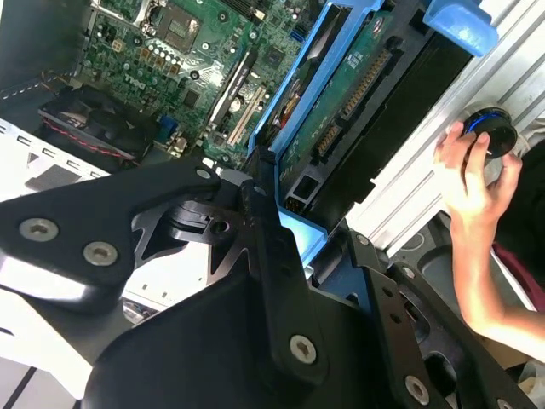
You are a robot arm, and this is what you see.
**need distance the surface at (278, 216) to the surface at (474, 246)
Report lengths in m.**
The distance is about 0.521 meters.

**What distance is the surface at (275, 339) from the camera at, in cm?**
The surface at (275, 339) sits about 6.2 centimeters away.

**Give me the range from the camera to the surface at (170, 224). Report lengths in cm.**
Somewhere near 10.4 centimeters.

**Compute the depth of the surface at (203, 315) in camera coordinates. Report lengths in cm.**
Looks like 6.9 centimeters.

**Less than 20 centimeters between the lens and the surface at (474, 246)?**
no

